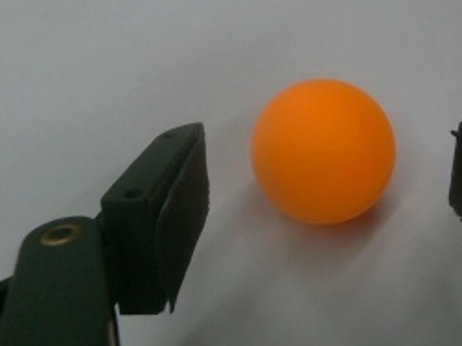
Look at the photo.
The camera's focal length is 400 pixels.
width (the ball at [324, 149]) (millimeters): 37
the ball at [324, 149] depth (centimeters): 9.5
